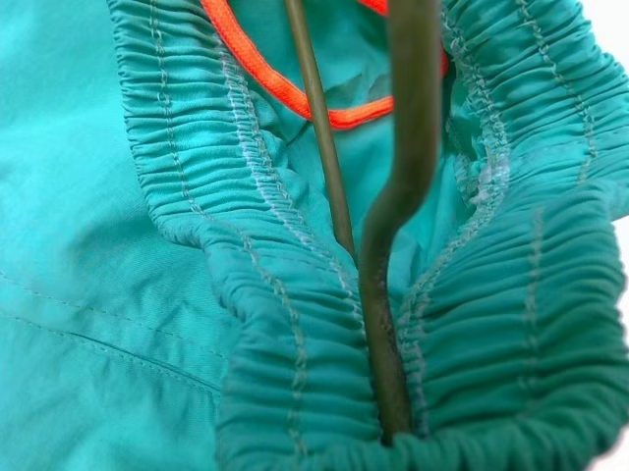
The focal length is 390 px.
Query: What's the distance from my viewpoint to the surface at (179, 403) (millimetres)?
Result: 112 millimetres
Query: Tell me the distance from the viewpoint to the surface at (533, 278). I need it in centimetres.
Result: 9.9 centimetres
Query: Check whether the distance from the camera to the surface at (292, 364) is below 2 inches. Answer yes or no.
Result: no
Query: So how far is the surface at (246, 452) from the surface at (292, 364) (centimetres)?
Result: 2.2 centimetres
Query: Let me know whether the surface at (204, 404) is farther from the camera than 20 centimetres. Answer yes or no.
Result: no
